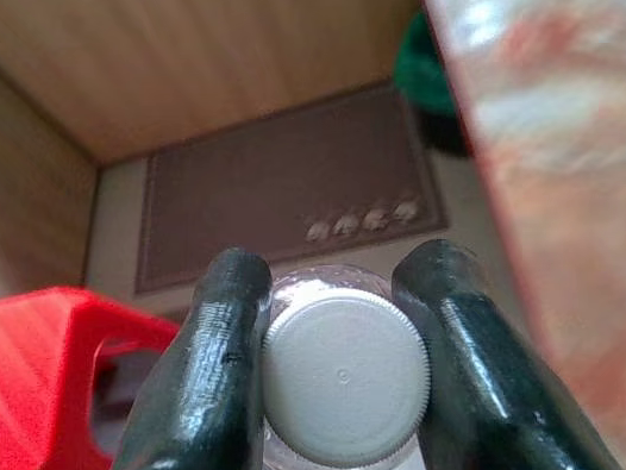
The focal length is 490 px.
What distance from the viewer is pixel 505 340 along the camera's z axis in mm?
67

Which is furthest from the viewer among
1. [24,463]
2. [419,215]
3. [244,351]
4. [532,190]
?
[419,215]

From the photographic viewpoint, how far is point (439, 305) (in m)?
0.076

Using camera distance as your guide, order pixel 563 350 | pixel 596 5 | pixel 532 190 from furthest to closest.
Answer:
1. pixel 596 5
2. pixel 532 190
3. pixel 563 350

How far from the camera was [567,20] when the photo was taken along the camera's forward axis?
0.265 meters

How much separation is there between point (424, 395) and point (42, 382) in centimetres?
67.4

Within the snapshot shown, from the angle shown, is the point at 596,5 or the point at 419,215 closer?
the point at 596,5

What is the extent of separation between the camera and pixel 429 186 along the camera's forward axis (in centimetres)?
106.5

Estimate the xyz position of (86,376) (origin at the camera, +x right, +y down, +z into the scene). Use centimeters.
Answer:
(-30.9, 19.3, 64.3)

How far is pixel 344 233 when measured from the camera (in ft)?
3.522

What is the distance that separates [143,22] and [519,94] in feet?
3.354

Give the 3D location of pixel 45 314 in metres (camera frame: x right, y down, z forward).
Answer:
(-0.376, 0.112, 0.665)

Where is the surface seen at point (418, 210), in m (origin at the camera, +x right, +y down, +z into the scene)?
(0.224, -0.053, 1.045)

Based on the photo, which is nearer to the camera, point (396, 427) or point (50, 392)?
point (396, 427)

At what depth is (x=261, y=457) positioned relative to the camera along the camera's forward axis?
0.230 feet

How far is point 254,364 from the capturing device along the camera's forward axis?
69 mm

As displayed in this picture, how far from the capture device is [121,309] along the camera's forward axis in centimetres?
72.4

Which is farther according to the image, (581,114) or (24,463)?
(24,463)

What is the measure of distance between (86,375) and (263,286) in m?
0.659

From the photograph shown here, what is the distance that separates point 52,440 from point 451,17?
62.5 centimetres

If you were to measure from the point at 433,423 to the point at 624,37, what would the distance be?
0.255m

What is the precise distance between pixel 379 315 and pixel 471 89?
0.712ft

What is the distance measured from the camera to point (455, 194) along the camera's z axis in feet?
3.393
